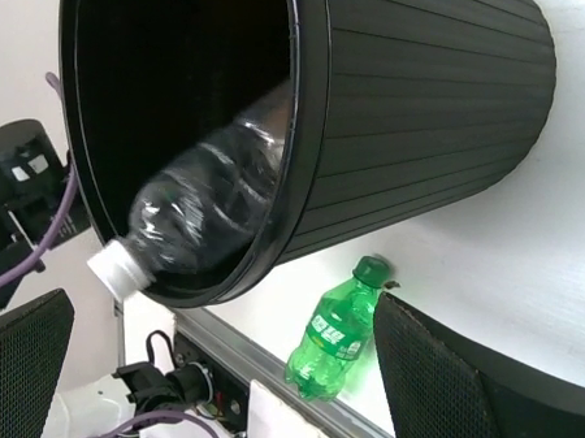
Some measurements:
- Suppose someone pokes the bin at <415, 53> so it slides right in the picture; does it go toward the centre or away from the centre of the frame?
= away from the centre
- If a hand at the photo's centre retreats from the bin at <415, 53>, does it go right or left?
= left
